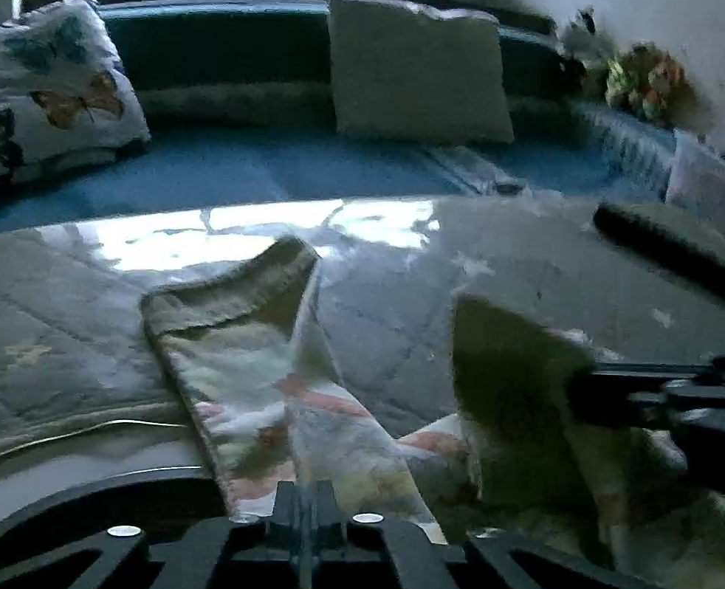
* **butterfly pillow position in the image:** (19, 94)
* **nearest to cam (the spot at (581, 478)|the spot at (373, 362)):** The spot at (581, 478)
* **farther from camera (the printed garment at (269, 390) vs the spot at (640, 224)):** The spot at (640, 224)
